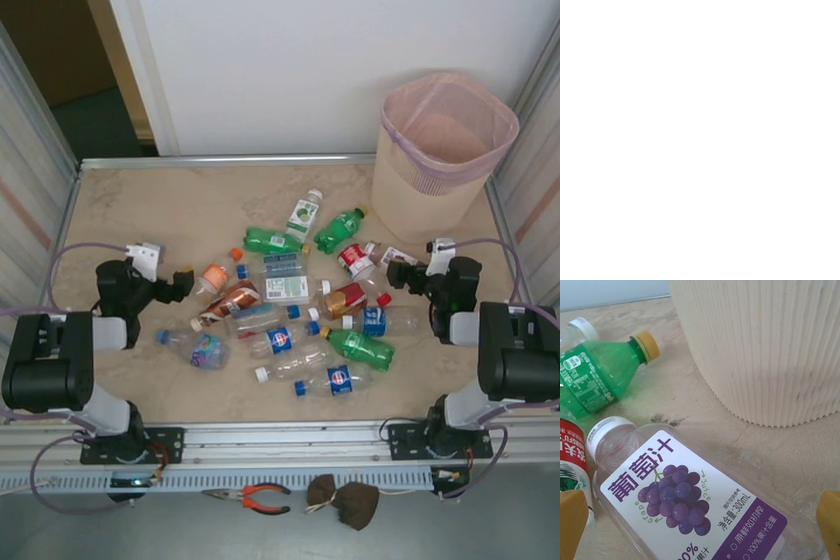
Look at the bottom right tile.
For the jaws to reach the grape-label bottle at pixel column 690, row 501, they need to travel 0.6 cm left, 2.0 cm down and 1.9 cm forward.
